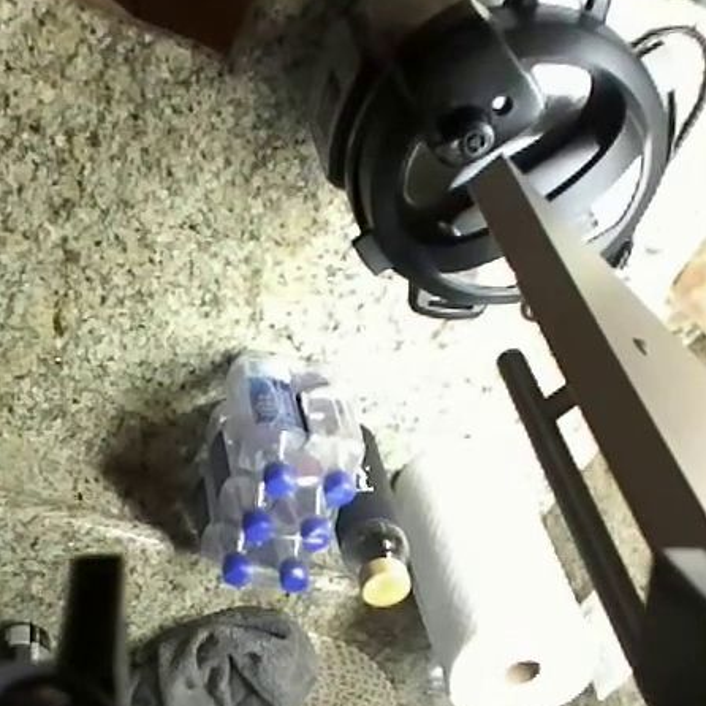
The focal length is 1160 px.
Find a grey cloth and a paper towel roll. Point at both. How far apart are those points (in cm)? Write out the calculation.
Grey cloth: pixel (220, 681), depth ~ 133.4 cm
Paper towel roll: pixel (510, 633), depth ~ 116.5 cm
Difference across the image ~ 29.5 cm
Depth difference = 133.4 - 116.5 = 16.9 cm
Straight-line distance = sqrt(difference across the image**2 + depth difference**2) = sqrt(29.5**2 + 16.9**2) = 34.0 cm
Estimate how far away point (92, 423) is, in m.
1.266
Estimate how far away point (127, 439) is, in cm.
128.7
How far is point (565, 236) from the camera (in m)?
0.431
